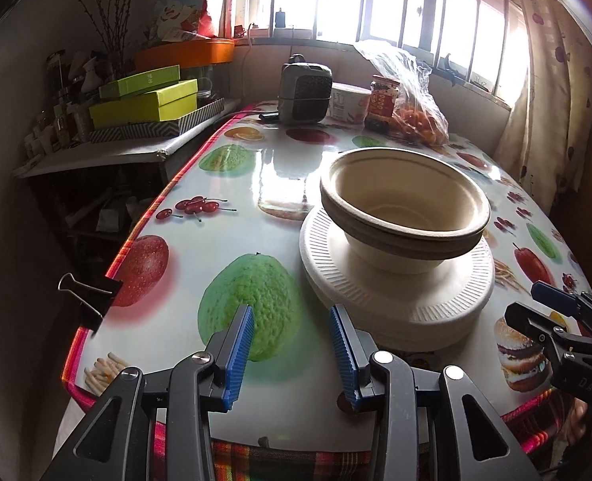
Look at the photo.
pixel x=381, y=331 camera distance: 5 inches
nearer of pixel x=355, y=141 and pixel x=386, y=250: Pixel x=386, y=250
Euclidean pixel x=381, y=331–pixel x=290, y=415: 3 inches
